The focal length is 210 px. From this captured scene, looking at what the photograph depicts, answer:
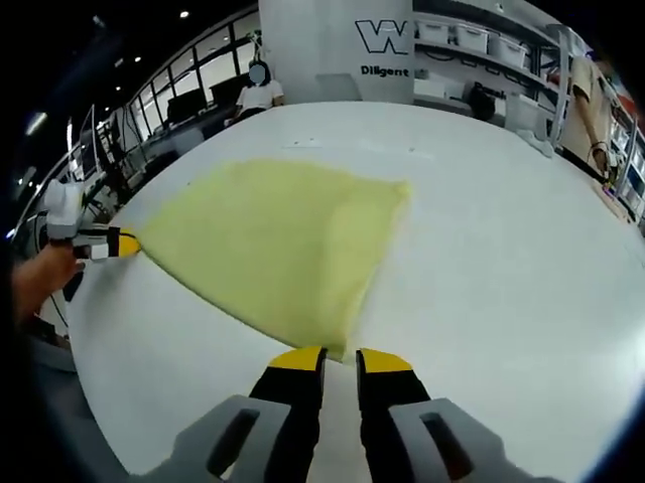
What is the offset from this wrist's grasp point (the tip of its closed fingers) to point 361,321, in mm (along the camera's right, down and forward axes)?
(7, -7, 15)

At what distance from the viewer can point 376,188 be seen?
245 millimetres

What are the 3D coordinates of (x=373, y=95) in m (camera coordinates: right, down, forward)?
(0.428, -1.789, 1.906)

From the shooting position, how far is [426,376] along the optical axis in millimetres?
110

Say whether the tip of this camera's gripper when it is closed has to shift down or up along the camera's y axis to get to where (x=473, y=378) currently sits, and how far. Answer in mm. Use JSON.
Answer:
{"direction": "down", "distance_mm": 30}

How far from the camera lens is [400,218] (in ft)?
0.688

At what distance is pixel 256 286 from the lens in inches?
6.58

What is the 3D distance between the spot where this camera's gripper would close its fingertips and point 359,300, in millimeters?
32

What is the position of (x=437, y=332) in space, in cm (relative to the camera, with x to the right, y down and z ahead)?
(7.1, 5.6, 12.9)

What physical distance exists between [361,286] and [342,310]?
0.080 feet

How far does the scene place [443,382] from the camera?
0.105 m

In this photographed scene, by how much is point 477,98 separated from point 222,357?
7.340ft

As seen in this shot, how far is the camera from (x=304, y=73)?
178.9cm

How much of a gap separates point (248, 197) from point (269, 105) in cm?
202.7

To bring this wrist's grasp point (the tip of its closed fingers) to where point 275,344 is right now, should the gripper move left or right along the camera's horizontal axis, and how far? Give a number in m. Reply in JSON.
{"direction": "left", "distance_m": 0.053}

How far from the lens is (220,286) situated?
6.68 inches

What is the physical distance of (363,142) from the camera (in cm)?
36.7

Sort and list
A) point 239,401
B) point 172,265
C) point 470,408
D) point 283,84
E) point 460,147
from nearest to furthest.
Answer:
point 239,401 → point 470,408 → point 172,265 → point 460,147 → point 283,84

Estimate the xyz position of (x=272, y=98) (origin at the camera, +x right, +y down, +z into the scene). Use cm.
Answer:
(-62.6, -153.2, 163.4)

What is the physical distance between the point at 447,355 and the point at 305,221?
174 mm

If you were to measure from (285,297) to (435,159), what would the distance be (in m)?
0.320

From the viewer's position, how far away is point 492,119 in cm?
117.2

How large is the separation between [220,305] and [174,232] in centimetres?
15.9

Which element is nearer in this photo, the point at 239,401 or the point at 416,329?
the point at 239,401

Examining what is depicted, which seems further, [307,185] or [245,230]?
[307,185]

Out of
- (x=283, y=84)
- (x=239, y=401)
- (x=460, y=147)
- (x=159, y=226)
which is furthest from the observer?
(x=283, y=84)

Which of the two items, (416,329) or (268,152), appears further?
(268,152)
